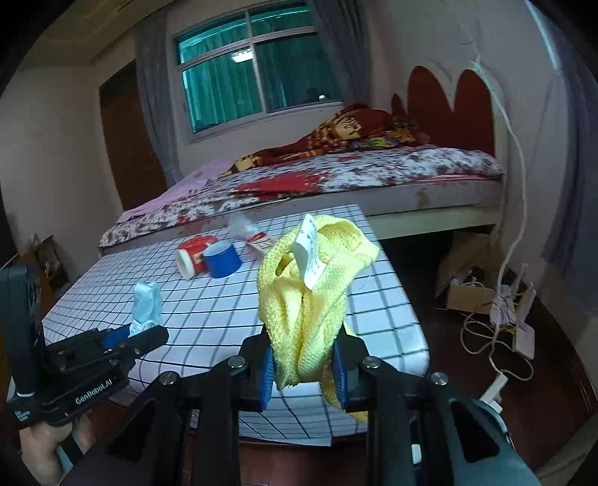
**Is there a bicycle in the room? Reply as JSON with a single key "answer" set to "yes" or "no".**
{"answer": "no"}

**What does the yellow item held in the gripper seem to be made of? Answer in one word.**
Fabric

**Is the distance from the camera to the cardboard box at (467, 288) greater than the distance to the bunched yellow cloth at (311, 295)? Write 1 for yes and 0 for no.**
1

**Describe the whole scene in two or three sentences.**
A black gripper holds up a bunched yellow cloth with a white tag in front of a table with a white checked cover, where a few small items sit. Behind the table is a bed with a floral cover and a red and cream headboard, beneath a window with teal curtains behind the glass. White cables and a power strip lie on the dark floor to the right, and a hand is at the lower left near another black gripper.

